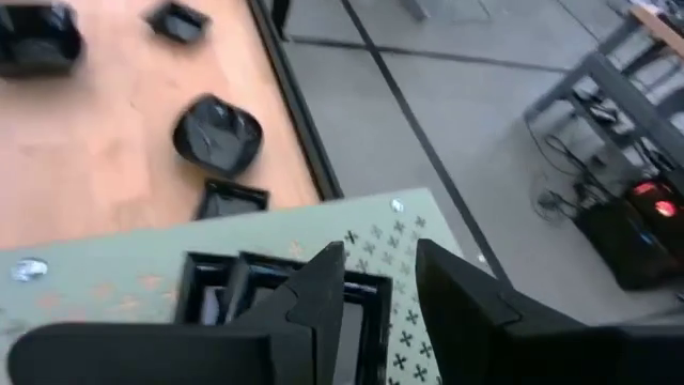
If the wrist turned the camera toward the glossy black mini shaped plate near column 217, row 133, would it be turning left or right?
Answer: left
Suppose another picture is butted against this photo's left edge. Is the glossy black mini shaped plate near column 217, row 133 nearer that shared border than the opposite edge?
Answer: yes
